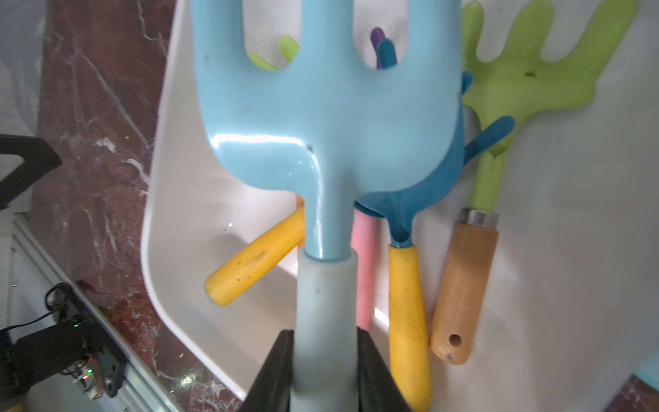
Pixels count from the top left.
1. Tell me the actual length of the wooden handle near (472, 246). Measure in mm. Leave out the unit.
78
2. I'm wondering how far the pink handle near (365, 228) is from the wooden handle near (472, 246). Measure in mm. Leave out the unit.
63
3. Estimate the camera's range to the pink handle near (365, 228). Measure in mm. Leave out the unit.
158
